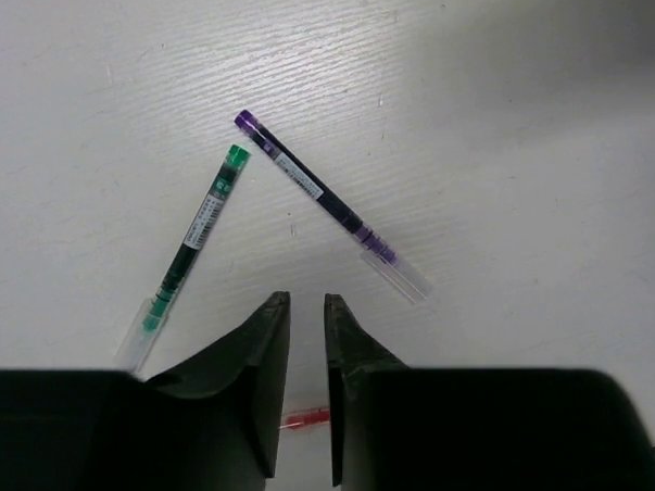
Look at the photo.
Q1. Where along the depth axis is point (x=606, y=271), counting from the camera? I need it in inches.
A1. approximately 9.8 inches

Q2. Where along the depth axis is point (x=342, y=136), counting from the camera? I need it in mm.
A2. approximately 227 millimetres

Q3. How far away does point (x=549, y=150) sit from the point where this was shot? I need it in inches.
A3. approximately 9.3 inches

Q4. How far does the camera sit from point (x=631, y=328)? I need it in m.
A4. approximately 0.258 metres

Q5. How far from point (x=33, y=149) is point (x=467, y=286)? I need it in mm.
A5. approximately 247 millimetres

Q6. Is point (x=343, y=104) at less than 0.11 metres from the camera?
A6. no

